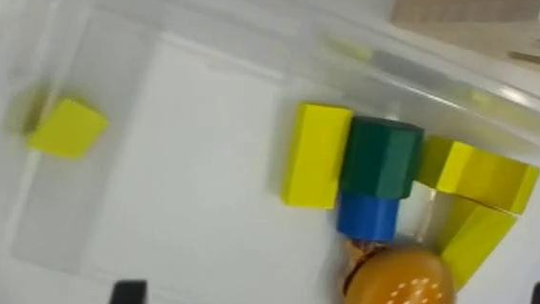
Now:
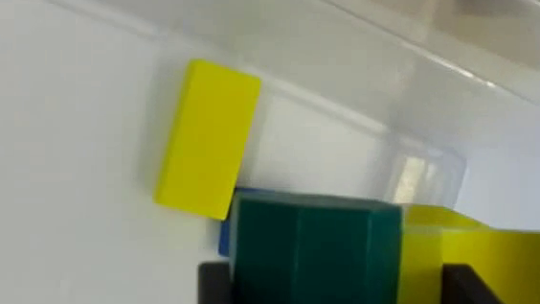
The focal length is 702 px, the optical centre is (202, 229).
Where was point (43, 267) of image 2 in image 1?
[203, 243]
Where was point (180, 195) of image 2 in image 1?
[300, 197]
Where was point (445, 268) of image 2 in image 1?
moved
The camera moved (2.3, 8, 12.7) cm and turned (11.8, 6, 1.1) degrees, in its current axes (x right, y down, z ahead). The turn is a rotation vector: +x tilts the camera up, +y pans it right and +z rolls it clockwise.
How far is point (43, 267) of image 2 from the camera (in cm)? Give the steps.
Same point in image 1: (203, 243)
Lens distortion: small
With the camera's turn undone = (203, 243) rotated by (-11.8, -6, -1.1) degrees = (130, 392)
Shift in y = 392 - 267 = 125 px
Pixels from centre = 392 - 229 = 163 px
Depth = (focal length * move down - pixels from centre * move ahead) / shift = (702 * 8 - 163 * 12.7) / 125 = (5616 - 2070.1) / 125 = 3545.9 / 125 = 28.4 cm
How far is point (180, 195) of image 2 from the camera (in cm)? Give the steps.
Same point in image 1: (300, 197)
Lens distortion: small
With the camera's turn undone = (300, 197) rotated by (-11.8, -6, -1.1) degrees = (227, 341)
Shift in y = 341 - 195 = 146 px
Pixels from centre = 341 - 229 = 112 px
Depth = (focal length * move down - pixels from centre * move ahead) / shift = (702 * 8 - 112 * 12.7) / 146 = (5616 - 1422.4) / 146 = 4193.6 / 146 = 28.7 cm
